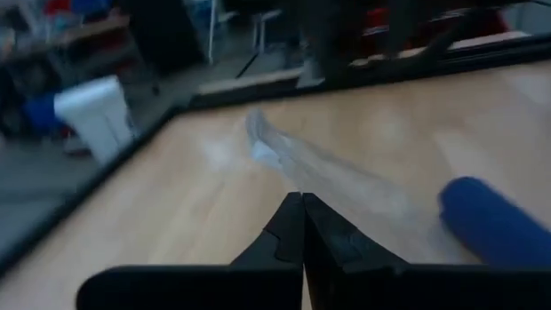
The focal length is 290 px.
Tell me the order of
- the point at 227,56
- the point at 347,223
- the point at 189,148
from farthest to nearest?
1. the point at 227,56
2. the point at 189,148
3. the point at 347,223

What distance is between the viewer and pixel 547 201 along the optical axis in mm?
235

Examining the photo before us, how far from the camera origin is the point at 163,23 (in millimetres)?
4060

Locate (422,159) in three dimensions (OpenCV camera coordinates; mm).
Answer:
(163, 5, 317)

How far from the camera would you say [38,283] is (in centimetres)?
30.0

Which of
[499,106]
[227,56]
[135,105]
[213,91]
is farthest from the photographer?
[227,56]

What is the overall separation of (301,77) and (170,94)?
10.864ft

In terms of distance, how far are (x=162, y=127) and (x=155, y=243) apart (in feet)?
1.127

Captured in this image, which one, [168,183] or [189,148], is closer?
[168,183]

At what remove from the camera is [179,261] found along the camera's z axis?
27.8 cm

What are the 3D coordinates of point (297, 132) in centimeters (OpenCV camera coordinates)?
(3.3, -3.4, 44.1)

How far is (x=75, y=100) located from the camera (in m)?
2.015

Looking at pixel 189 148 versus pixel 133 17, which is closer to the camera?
pixel 189 148

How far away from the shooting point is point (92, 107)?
2037mm

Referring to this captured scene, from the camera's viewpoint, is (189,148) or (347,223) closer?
(347,223)

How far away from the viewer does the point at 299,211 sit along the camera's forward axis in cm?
8.6

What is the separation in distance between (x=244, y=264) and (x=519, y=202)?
281 millimetres

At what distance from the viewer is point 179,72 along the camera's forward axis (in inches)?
176.32

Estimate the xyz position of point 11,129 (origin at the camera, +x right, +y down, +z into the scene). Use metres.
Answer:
(-2.947, -0.287, 3.196)

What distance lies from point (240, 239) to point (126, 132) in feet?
7.687

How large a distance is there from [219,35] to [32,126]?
285.5 cm

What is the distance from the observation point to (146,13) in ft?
12.767

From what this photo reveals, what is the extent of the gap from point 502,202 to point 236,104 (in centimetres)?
48.7
